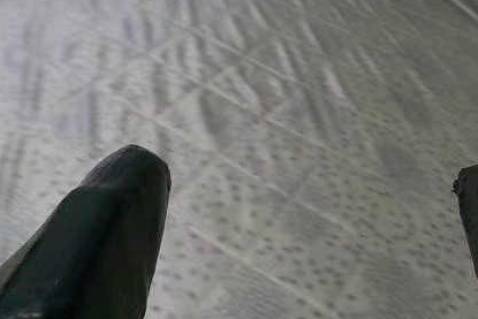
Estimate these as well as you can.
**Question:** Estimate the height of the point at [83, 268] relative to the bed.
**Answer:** 35 cm

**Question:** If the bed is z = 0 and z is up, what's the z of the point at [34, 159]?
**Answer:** 0 cm

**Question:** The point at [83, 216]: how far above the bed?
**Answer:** 35 cm

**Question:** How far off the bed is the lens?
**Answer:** 41 cm

